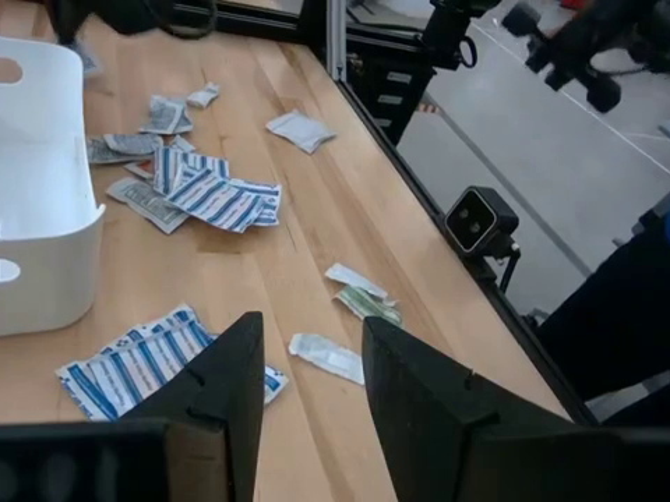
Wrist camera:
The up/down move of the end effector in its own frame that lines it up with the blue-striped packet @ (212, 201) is 1.0 inches down.
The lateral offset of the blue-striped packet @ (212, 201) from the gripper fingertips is 2.4 inches to the left.
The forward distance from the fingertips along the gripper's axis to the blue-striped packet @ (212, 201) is 9.7 inches.
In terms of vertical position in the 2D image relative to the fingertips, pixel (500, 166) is further up.
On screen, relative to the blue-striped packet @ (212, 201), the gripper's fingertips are lower.
